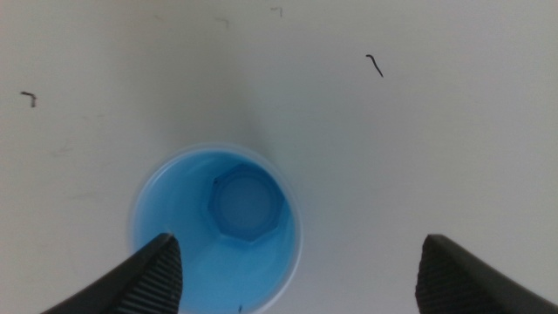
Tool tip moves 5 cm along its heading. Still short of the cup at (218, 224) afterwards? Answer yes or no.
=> Yes
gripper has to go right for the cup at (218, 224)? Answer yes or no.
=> No
